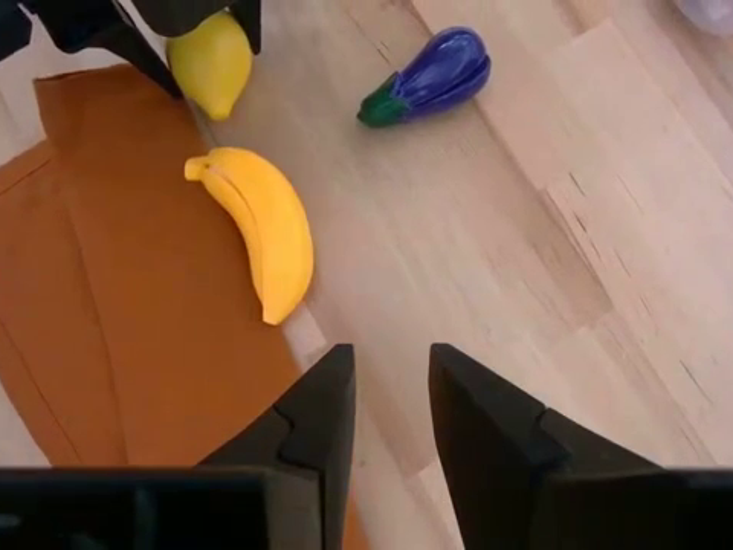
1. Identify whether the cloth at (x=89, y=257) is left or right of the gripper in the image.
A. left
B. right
A
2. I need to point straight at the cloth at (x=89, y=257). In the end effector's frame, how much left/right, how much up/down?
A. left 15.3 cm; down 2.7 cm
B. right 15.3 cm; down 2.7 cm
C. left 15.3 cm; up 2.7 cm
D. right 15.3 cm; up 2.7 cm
A
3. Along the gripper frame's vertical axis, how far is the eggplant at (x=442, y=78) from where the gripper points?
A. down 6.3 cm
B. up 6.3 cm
B
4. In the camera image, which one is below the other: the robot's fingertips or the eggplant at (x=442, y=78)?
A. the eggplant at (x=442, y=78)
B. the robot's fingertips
B
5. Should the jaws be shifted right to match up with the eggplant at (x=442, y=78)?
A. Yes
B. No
A
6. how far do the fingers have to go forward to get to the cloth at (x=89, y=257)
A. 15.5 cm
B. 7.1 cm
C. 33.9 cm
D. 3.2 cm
A
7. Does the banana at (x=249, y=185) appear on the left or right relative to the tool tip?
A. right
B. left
B
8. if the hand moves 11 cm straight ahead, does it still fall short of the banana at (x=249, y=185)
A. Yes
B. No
A
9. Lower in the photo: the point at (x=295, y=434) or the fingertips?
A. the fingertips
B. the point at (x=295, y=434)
B
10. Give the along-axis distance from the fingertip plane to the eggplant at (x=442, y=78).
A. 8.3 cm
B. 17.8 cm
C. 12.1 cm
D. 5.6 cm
B
